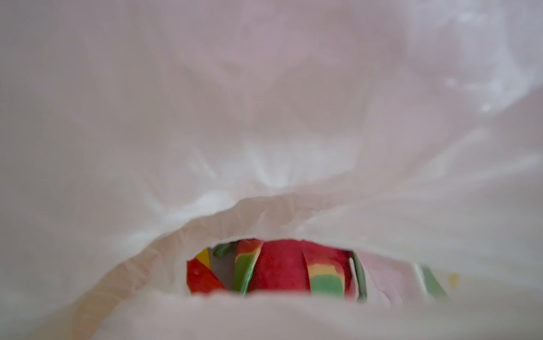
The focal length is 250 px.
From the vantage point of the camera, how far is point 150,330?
160mm

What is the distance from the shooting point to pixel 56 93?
0.181 meters

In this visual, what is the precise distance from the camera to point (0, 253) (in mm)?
142

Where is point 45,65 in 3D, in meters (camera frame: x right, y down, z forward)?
(-0.170, -0.073, 0.182)

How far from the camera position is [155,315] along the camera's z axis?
0.167 meters

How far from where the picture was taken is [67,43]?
19.4cm

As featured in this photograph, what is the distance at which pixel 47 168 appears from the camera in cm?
16.6

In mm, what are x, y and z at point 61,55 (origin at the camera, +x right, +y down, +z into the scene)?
(-164, -83, 189)

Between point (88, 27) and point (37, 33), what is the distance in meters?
0.035

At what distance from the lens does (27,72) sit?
0.572 feet

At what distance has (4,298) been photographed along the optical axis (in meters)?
0.138

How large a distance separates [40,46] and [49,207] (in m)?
0.116

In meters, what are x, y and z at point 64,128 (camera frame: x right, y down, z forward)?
(-0.154, -0.029, 0.178)

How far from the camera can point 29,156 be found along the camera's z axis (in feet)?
0.532
